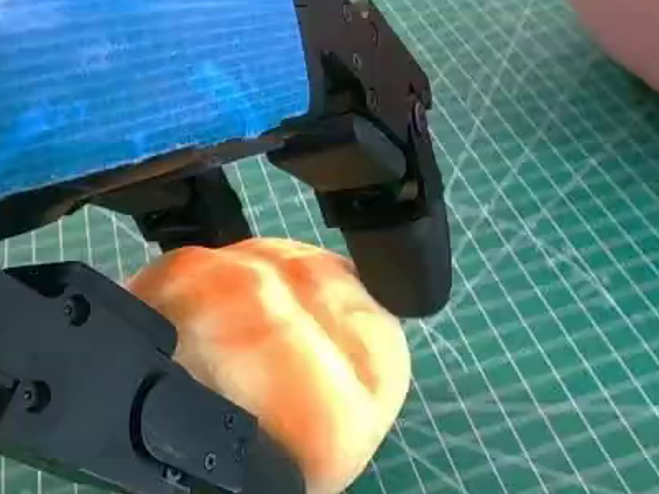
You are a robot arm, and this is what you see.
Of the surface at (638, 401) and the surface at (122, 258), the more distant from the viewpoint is the surface at (122, 258).
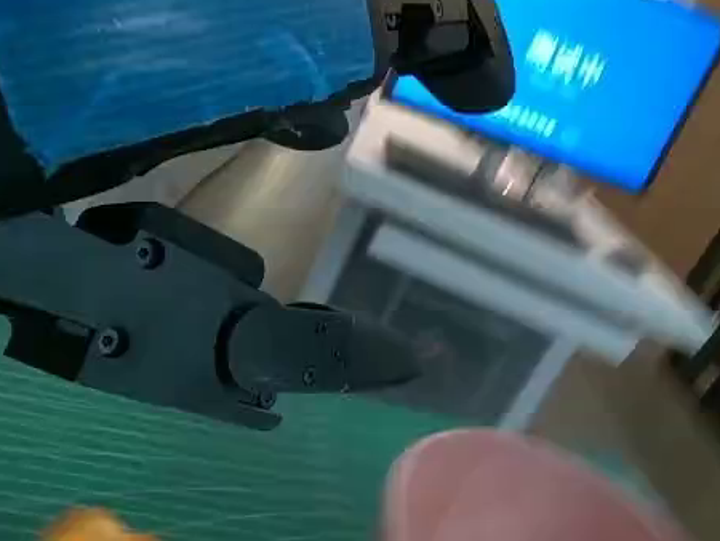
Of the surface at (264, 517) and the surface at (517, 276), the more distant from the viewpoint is the surface at (517, 276).
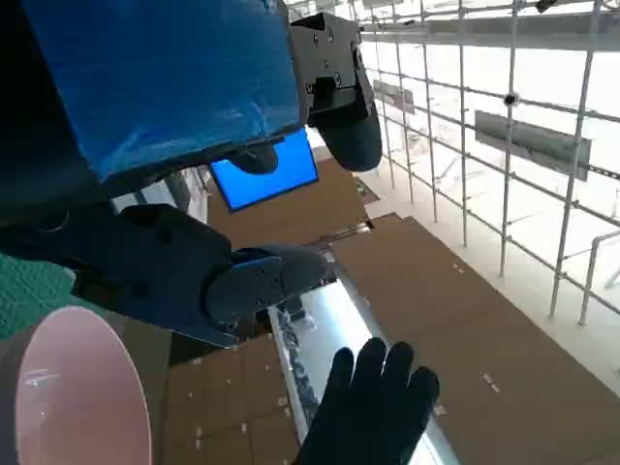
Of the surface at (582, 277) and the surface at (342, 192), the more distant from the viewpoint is the surface at (582, 277).
